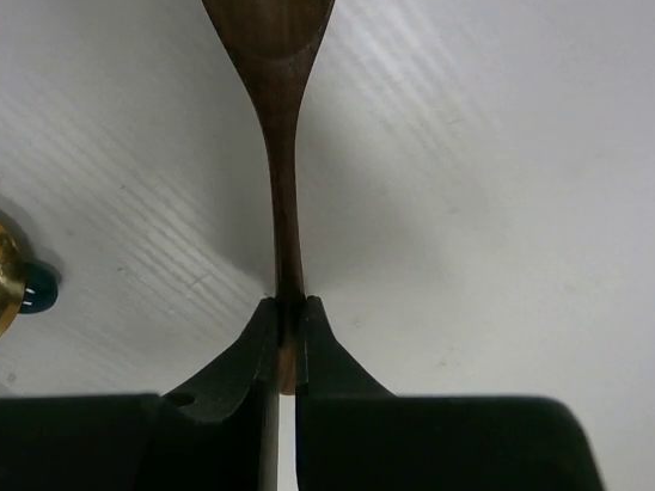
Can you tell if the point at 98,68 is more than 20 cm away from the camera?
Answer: Nope.
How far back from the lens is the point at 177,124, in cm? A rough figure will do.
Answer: 13 cm.
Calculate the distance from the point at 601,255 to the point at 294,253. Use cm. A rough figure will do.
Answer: 11 cm.
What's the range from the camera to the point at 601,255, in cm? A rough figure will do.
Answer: 17 cm.
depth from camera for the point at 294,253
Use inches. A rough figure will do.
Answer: 6 in.
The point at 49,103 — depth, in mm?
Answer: 118 mm.
